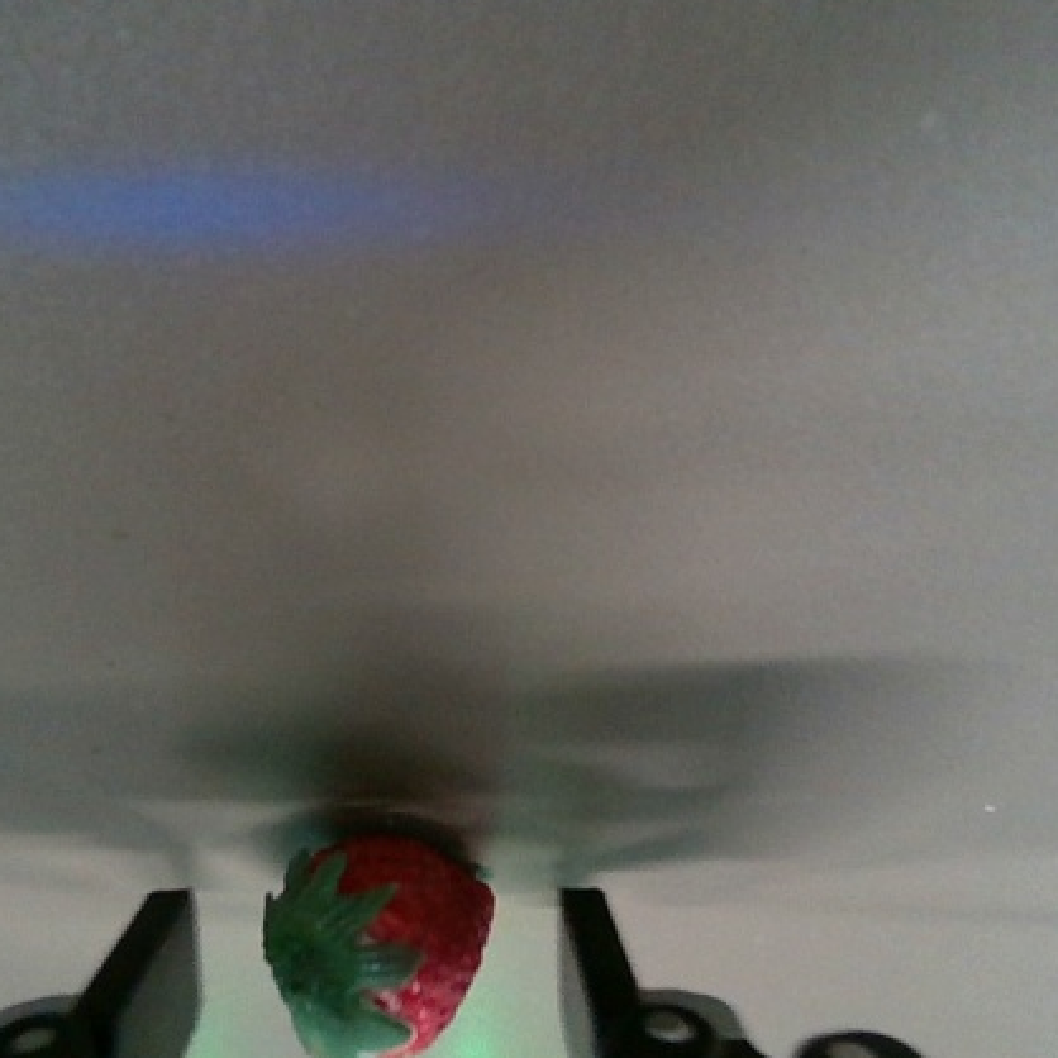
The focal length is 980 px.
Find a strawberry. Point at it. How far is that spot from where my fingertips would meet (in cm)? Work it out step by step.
Where the fingertips would meet: pixel (377, 930), depth ≈ 16.4 cm
Strawberry: pixel (375, 925), depth ≈ 13.1 cm
Forward = object depth - fingertip depth = 13.1 - 16.4 = -3.3 cm
Right of the fingertips ≈ 0.2 cm
Down from the fingertips ≈ -1.3 cm
Total distance = √(forward² + right² + down²) = √((-3.3)² + 0.2² + (-1.3)²) = 3.6 cm
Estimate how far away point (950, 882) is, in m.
0.152
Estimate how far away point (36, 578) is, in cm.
10.7
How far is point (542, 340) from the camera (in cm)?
8.0
